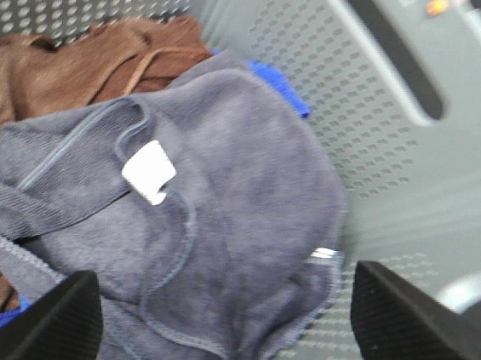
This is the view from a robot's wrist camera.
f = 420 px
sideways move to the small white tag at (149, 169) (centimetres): left 3.6
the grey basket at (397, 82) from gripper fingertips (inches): 8.9
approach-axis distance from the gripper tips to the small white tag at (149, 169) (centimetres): 10.1
